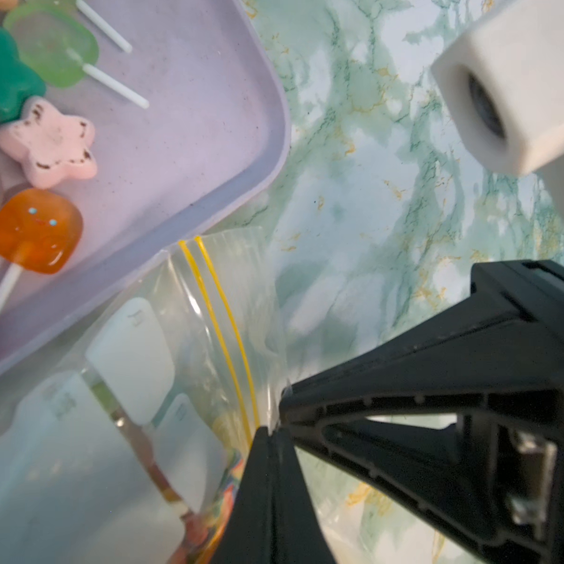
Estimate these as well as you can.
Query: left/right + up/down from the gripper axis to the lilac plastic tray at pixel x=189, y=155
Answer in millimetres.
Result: left by 30 millimetres / up by 68 millimetres
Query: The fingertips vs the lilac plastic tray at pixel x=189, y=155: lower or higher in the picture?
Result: lower
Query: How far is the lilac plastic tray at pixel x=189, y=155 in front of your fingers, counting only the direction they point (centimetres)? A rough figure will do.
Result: approx. 7 centimetres
